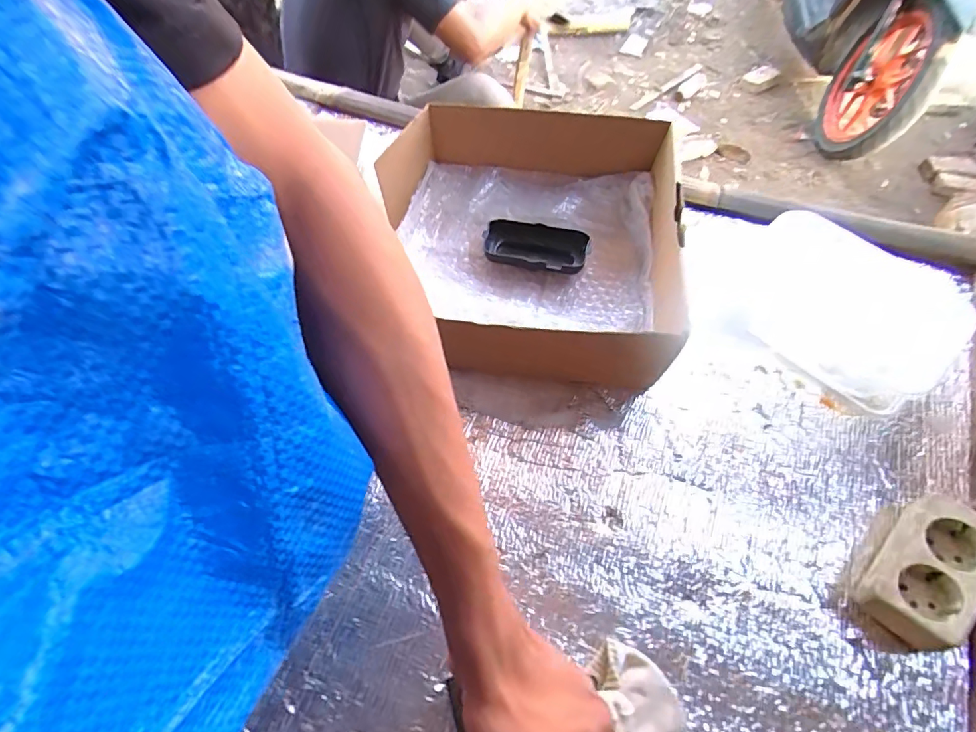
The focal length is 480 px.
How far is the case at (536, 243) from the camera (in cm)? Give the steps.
Edges: (483, 240), (586, 253)
Physical size ≈ 11.3 cm
Size in the image = √((586 - 483)² + (253 - 240)²) = 104 px
Distance = focal length × physical size / size in the image = 480 × 11.3 / 104 = 52.2 cm
